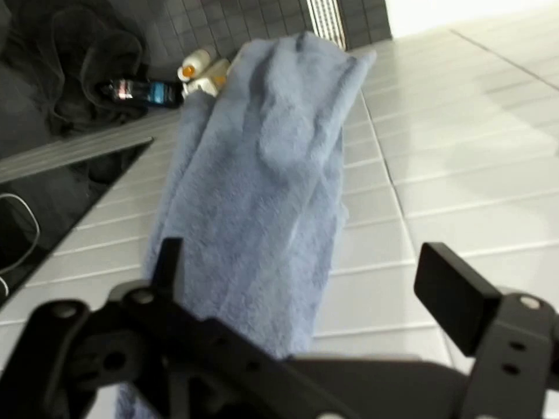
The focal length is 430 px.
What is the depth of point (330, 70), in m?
0.508
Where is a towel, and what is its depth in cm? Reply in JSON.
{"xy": [252, 211], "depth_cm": 30.0}
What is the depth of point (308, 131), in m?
0.386
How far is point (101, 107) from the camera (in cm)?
134.2
